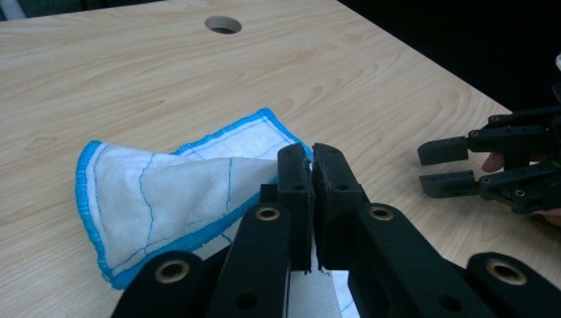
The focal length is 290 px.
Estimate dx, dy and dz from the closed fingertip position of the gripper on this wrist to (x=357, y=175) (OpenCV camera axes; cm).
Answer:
(6.2, 0.8, 15.3)

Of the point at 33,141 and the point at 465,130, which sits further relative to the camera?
the point at 465,130

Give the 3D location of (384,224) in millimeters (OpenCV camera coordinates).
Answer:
(25, 16, 69)

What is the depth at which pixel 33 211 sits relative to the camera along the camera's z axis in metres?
0.191

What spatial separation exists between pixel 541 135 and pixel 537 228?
0.339 ft

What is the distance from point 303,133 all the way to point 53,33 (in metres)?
0.294

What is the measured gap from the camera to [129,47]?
1.056ft

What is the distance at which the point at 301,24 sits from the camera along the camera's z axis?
436mm

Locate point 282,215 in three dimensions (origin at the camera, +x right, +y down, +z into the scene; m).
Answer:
(0.000, 0.014, 0.072)

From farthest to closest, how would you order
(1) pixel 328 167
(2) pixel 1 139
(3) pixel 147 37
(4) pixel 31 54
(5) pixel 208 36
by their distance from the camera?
(5) pixel 208 36 > (3) pixel 147 37 > (4) pixel 31 54 > (2) pixel 1 139 > (1) pixel 328 167

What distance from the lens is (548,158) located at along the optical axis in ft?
0.759

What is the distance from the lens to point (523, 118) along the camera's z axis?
0.781ft

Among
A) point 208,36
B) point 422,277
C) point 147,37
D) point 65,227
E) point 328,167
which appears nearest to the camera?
point 422,277

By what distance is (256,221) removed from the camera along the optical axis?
0.227 feet

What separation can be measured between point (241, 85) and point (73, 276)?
0.740 feet

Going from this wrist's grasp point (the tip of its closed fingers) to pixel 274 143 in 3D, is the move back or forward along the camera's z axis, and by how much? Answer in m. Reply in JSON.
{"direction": "forward", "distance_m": 0.154}

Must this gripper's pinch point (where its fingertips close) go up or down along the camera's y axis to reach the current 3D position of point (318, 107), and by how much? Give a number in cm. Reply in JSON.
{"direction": "up", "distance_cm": 6.4}

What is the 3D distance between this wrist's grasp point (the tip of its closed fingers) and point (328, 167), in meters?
0.022

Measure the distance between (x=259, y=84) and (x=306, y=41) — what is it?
0.128 meters

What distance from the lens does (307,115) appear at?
0.305 metres

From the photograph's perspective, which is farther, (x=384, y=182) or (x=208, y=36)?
(x=208, y=36)

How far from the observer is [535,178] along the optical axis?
0.664ft

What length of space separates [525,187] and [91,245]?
301mm

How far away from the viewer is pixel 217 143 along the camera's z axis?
0.254 m

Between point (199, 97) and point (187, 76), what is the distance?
0.036 m

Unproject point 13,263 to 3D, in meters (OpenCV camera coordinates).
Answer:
(-0.159, 0.062, 0.171)
